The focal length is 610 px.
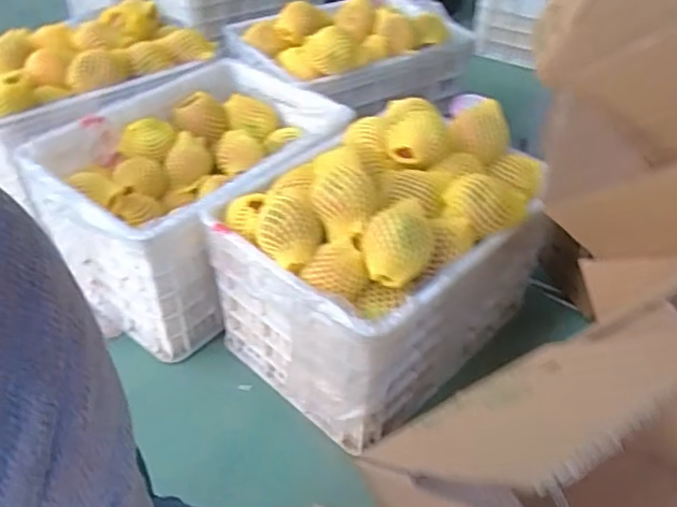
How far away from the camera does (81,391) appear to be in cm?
17.4

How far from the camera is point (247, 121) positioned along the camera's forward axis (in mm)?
1208

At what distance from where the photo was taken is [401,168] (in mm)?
907

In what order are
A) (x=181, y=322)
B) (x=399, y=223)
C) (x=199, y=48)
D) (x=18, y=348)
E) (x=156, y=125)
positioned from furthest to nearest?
(x=199, y=48), (x=156, y=125), (x=181, y=322), (x=399, y=223), (x=18, y=348)

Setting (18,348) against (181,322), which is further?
(181,322)

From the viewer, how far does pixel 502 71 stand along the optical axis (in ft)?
6.354

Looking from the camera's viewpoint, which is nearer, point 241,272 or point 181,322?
point 241,272

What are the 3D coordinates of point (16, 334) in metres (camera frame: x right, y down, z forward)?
(-0.082, 0.021, 0.156)

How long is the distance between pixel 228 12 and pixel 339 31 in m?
0.642

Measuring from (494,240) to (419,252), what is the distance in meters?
0.133

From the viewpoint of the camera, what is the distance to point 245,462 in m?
0.928

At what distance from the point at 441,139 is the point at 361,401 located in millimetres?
417

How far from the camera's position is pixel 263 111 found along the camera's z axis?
3.992 feet

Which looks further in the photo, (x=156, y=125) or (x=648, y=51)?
(x=156, y=125)

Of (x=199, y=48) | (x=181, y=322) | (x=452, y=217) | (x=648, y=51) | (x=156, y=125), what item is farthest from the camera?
(x=199, y=48)

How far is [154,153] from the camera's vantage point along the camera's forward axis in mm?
1089

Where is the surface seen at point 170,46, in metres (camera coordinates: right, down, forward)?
(-0.344, -0.423, 1.244)

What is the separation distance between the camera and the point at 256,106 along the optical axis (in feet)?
3.999

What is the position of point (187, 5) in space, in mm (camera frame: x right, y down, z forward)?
(-430, -706, 1734)

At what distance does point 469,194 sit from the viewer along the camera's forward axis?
2.801 ft

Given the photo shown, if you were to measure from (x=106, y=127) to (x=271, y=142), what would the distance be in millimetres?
297

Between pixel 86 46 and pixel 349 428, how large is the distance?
3.025 ft

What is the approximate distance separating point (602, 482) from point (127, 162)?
0.934 m
